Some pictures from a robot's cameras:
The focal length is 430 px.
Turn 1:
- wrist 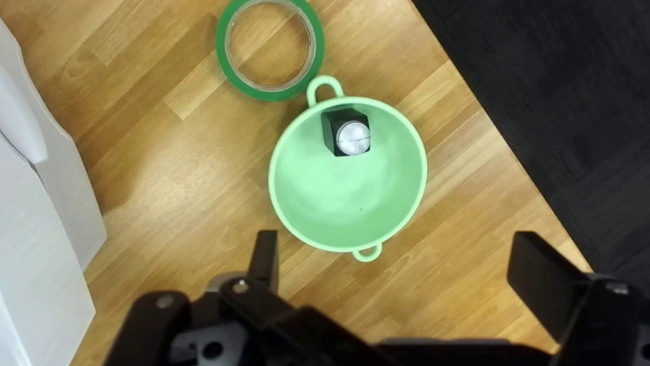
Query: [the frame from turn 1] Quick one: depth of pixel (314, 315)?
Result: 0.09m
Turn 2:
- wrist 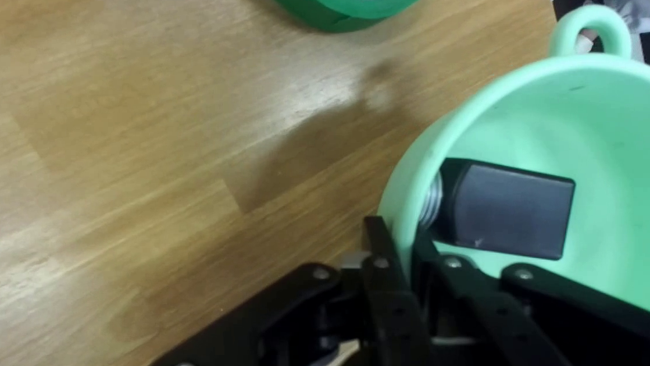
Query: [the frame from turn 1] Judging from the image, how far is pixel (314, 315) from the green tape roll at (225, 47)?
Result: 0.34m
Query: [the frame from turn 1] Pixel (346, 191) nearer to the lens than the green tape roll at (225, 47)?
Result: no
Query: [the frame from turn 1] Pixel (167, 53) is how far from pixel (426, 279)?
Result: 0.38m
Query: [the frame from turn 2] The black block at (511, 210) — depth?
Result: 0.17m
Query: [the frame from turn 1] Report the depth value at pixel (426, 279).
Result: 0.52m
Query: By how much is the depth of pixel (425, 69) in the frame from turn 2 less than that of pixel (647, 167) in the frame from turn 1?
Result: 1.20m
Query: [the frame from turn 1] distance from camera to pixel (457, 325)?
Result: 0.55m
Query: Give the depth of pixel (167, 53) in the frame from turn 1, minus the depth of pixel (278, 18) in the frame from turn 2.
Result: 0.20m
